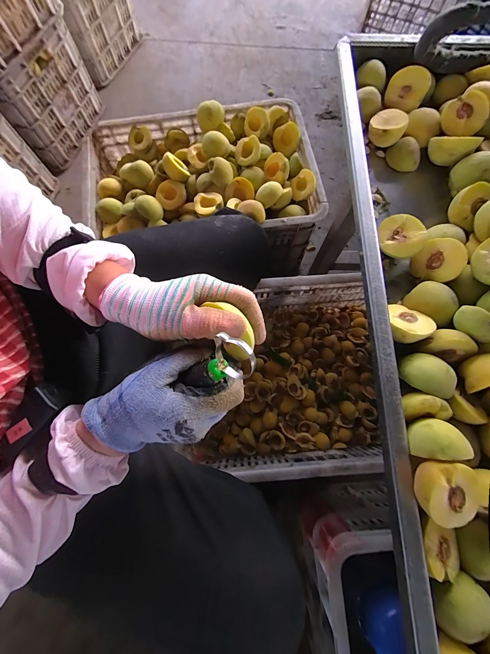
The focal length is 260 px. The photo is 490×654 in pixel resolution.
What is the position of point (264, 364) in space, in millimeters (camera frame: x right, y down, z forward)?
(42, 83, 580)

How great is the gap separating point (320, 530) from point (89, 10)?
5.336ft

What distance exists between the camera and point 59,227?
25.9 cm

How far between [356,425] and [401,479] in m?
0.276

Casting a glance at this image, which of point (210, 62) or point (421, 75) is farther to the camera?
point (210, 62)

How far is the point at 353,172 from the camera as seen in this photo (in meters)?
0.378

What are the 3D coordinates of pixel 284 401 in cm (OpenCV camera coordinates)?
(8.3, 15.6, 55.2)

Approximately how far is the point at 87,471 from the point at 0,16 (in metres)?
1.054

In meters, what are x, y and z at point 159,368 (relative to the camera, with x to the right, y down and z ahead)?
(-0.071, 0.035, 0.220)

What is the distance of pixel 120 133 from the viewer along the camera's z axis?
0.664 metres

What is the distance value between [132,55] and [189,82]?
26.0 centimetres

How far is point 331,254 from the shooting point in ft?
2.231

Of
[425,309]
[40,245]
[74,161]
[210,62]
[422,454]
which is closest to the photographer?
[40,245]

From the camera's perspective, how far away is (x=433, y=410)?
0.299m

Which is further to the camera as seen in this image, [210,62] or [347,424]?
[210,62]

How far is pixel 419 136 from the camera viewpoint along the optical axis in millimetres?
445

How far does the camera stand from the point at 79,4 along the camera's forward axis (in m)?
0.846

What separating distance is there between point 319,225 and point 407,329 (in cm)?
63.7

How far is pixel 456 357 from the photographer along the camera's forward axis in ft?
1.102

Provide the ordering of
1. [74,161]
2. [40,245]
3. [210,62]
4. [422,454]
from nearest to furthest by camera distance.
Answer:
[40,245], [422,454], [74,161], [210,62]

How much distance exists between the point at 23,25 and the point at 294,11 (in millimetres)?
1077

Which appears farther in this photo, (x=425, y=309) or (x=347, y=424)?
(x=347, y=424)

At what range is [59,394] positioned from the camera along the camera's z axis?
0.251 metres
